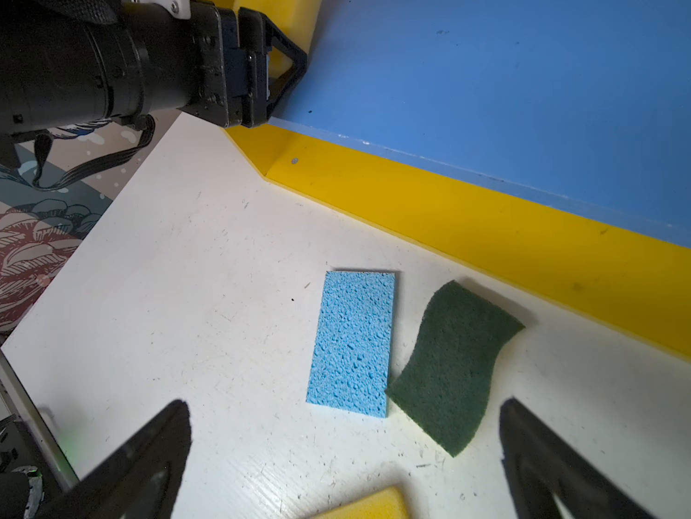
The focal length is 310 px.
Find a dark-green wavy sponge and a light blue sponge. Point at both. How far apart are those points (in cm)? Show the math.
Dark-green wavy sponge: at (454, 361), depth ≈ 25.2 cm
Light blue sponge: at (353, 342), depth ≈ 29.4 cm
Gap in the image plane ≈ 8.0 cm
Depth gap = 29.4 - 25.2 = 4.2 cm
Straight-line distance = √(gap in the image plane² + depth gap²) = √(8.0² + 4.2²) = 9.0 cm
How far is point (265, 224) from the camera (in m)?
0.412
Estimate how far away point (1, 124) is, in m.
0.138
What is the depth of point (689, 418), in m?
0.212
